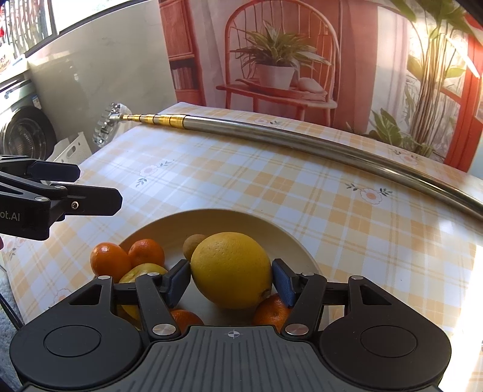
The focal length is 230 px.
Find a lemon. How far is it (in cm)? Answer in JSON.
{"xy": [230, 267], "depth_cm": 11.6}
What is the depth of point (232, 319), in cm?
16.4
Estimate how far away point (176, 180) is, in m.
0.305
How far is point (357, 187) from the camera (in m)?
0.262
